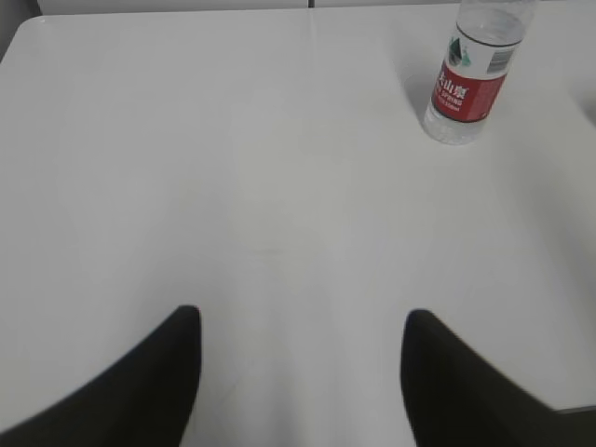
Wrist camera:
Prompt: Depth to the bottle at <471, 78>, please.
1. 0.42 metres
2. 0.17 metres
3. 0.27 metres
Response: 1

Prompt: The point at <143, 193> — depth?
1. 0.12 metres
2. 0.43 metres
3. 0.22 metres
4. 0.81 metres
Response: 2

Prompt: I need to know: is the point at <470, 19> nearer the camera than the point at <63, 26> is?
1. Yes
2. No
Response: 1

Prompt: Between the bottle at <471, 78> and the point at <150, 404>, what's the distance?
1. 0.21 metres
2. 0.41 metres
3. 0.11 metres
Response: 2

